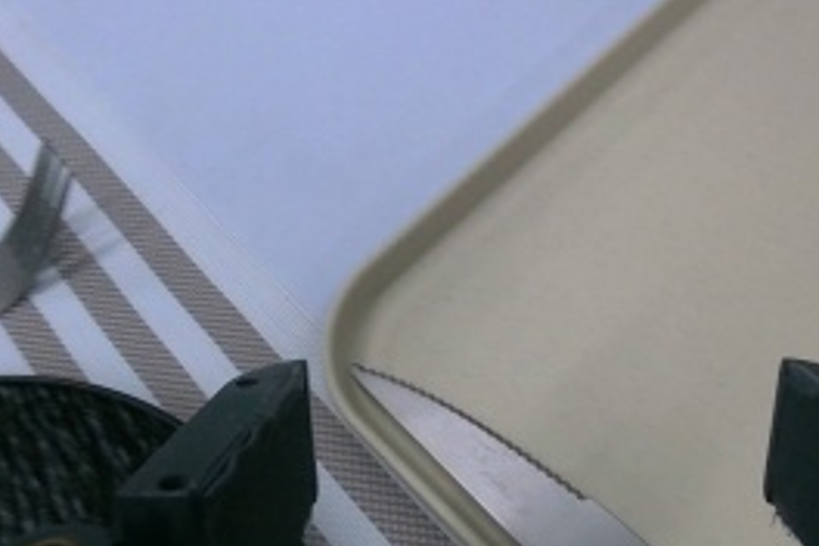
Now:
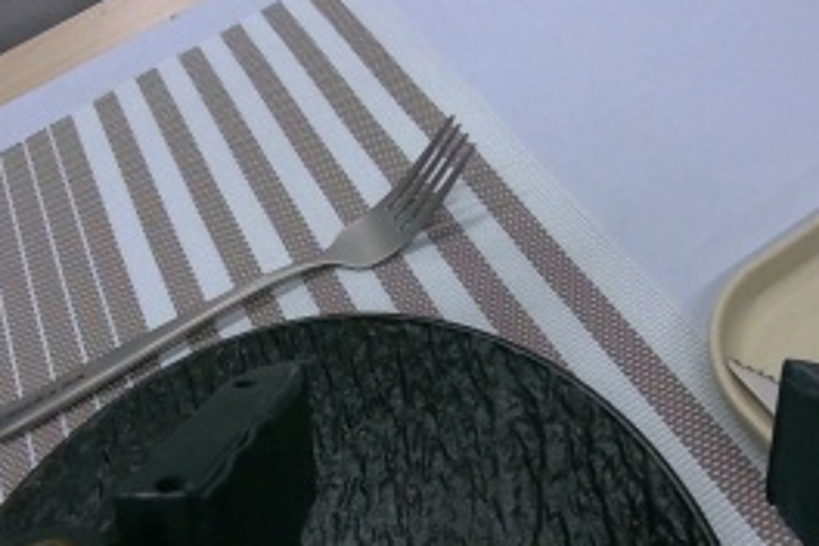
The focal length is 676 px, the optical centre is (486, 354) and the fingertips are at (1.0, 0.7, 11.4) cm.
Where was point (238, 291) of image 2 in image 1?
out of view
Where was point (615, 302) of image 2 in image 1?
[253, 320]
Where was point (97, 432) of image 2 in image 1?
out of view
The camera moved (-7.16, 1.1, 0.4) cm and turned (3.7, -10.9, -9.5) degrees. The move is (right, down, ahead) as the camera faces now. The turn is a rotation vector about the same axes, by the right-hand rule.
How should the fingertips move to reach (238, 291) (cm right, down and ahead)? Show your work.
In image 1: out of view, so can't triangulate
Depth ≈ 24.1 cm
Right of the camera = (x - centre x) * depth / focal length = (238 - 486) * 24.1 / 676 = -8.8 cm
Down from the camera = (y - centre y) * depth / focal length = (291 - 354) * 24.1 / 676 = -2.2 cm
From the fingertips = (right, down, depth) - fingertips = (-8.8, -2.2, 24.1) - (1.0, 0.7, 11.4) = (-9.8, -2.9, 12.7) cm
Between the fingers? no
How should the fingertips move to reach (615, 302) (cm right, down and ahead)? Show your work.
In image 1: (253, 320)
Lens distortion: small
Without the rotation = (253, 320) rotated by (-3.7, 10.9, 9.5) degrees = (394, 338)
Disparity in x = 394 - 615 = -221 px
Pixels from centre = 394 - 486 = -92 px
Depth = (focal length * move right - pixels from centre * move ahead) / disparity = (676 * (-7.16) - (-92) * 0.4) / (-221) = (-4840.16 - (-36.8)) / (-221) = -4803.36 / (-221) = 21.7 cm
Right of the camera = (x - centre x) * depth / focal length = (615 - 486) * 21.7 / 676 = 4.1 cm
Down from the camera = (y - centre y) * depth / focal length = (302 - 354) * 21.7 / 676 = -1.7 cm
From the fingertips = (right, down, depth) - fingertips = (4.1, -1.7, 21.7) - (1.0, 0.7, 11.4) = (3.1, -2.4, 10.3) cm
Between the fingers? no
